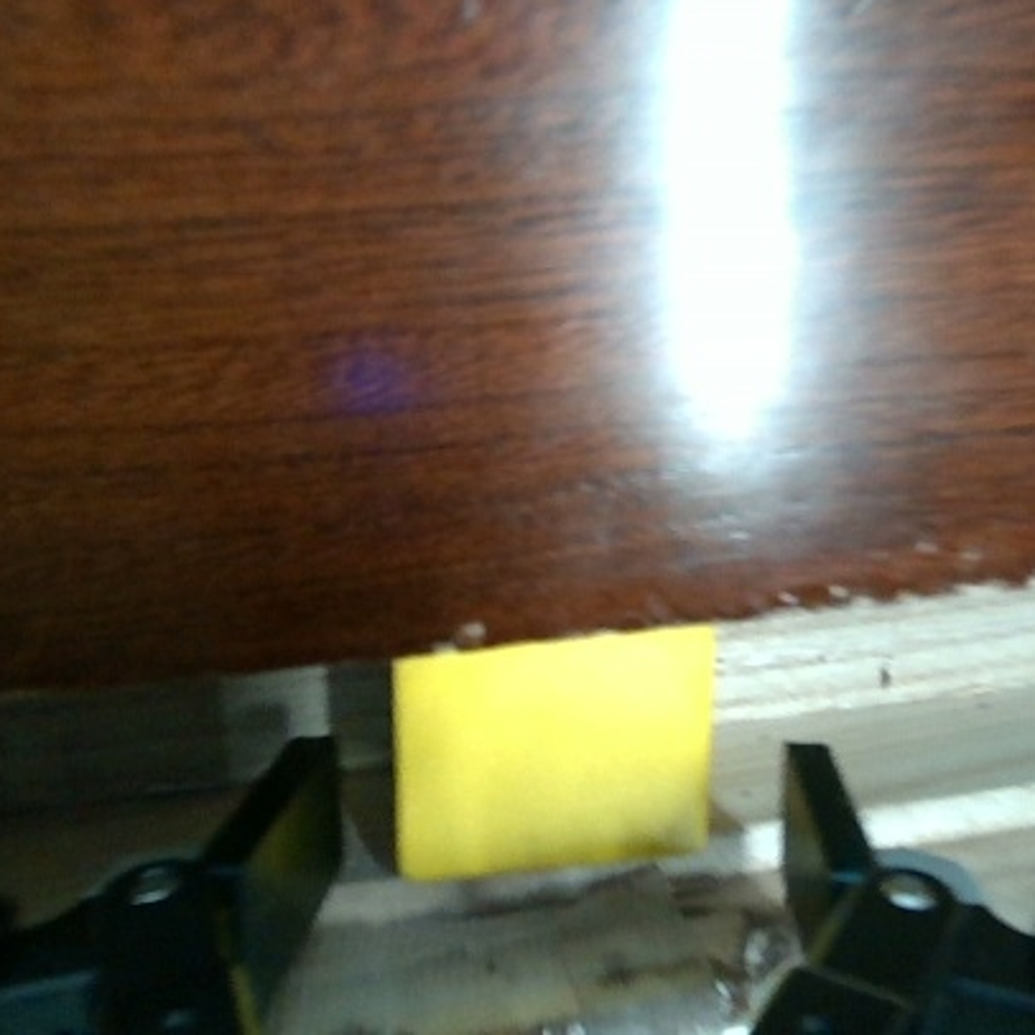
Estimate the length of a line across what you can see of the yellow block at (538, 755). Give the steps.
Actual span ≈ 4.9 cm
Endpoints: (399, 769), (709, 738)
Apparent span = √((709 − 399)² + (769 − 738)²) = 312 px
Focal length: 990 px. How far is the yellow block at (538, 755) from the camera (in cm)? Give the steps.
Distance from the camera = focal length × actual span / apparent span = 990 × 4.9 / 312 = 15.5 cm
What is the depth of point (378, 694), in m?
0.189
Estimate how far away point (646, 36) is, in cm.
10.5
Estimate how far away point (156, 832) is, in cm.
17.5
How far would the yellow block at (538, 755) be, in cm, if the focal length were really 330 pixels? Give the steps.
Distance from the camera = focal length × actual span / apparent span = 330 × 4.9 / 312 = 5.2 cm
